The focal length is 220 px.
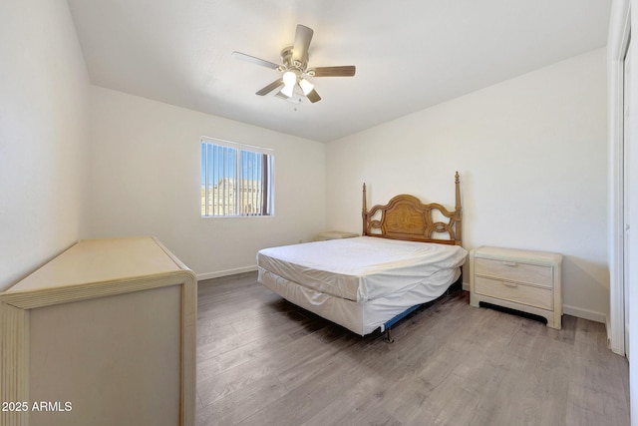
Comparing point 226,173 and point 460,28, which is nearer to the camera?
point 460,28

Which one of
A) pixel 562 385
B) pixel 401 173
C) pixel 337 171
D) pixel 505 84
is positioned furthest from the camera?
pixel 337 171

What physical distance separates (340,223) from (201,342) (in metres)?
3.25

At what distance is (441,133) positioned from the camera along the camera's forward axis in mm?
3121

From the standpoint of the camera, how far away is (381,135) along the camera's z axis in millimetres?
3867

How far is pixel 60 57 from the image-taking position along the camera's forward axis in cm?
144

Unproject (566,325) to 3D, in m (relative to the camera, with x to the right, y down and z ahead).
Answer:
(2.23, 1.01, 2.02)

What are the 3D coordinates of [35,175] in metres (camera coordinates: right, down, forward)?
(-1.34, -0.18, 1.06)

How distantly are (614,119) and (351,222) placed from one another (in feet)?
10.8

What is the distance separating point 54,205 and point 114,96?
7.06 ft

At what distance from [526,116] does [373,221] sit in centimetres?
234

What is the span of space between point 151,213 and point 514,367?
13.2 ft

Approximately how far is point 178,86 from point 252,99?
32.7 inches

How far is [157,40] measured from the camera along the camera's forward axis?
191cm

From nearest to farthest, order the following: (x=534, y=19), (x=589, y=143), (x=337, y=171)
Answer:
(x=534, y=19), (x=589, y=143), (x=337, y=171)

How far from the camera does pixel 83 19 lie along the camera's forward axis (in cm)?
172

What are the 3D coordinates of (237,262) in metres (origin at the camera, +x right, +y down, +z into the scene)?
(-1.36, 0.83, 3.73)

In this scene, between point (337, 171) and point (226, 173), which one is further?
point (337, 171)

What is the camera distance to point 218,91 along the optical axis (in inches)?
107

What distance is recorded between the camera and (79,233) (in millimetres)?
2078

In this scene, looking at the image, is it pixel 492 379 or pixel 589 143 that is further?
pixel 589 143

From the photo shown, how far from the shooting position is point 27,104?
0.98 meters

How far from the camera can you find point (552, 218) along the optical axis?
2.30m
